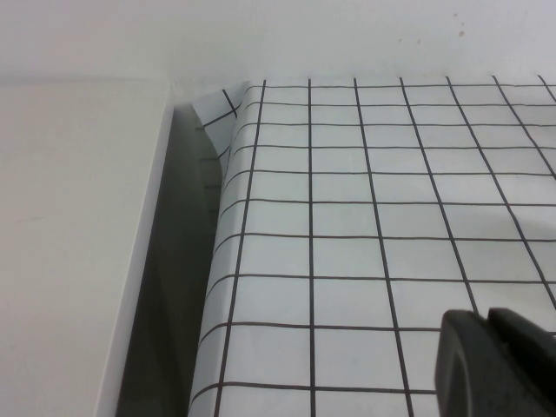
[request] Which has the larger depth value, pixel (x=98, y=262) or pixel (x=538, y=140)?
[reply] Pixel (x=538, y=140).
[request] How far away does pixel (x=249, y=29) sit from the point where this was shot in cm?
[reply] Around 52.9 centimeters.
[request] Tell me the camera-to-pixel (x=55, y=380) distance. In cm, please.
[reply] Around 29.1 centimeters.
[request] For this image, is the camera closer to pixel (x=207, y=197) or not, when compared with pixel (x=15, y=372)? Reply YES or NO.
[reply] NO.
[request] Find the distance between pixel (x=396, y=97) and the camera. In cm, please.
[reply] Around 53.0 centimeters.
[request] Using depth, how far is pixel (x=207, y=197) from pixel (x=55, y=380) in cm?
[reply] Around 36.1 centimeters.
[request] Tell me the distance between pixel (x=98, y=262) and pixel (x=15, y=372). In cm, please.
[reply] Around 9.0 centimeters.
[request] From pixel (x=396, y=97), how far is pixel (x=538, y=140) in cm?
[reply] Around 13.8 centimeters.
